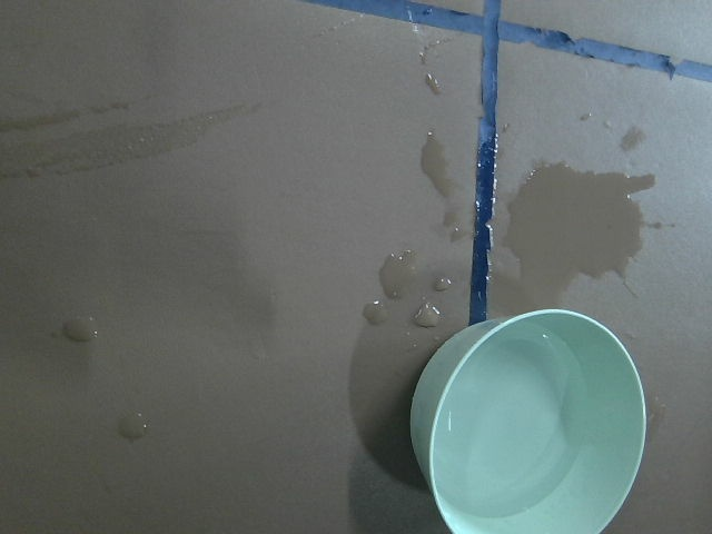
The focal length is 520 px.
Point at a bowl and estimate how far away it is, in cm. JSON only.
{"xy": [527, 412], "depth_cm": 27.4}
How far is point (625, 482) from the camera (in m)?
0.255
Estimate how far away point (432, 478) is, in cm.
21.6
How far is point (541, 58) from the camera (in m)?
0.280
